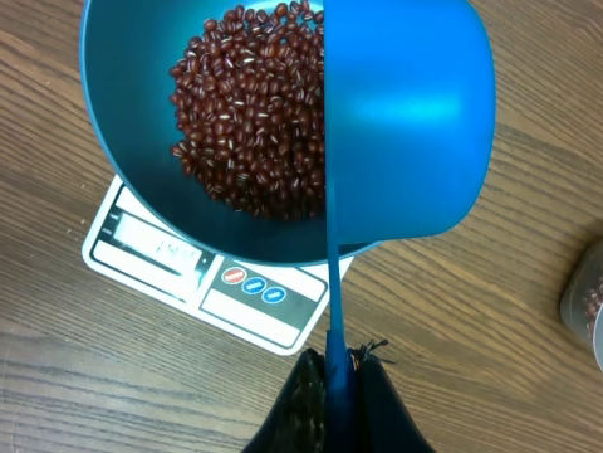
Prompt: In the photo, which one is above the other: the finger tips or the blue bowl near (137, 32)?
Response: The blue bowl near (137, 32)

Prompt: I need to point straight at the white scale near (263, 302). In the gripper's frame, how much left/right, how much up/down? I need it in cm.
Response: Left 5.9 centimeters / down 8.8 centimeters

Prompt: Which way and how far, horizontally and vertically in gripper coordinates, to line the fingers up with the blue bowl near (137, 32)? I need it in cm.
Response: Left 10.0 centimeters / up 7.5 centimeters

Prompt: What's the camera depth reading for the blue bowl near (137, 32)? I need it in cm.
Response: 18.8 centimeters

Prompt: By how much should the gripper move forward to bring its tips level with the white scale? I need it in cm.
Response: 15.1 centimeters

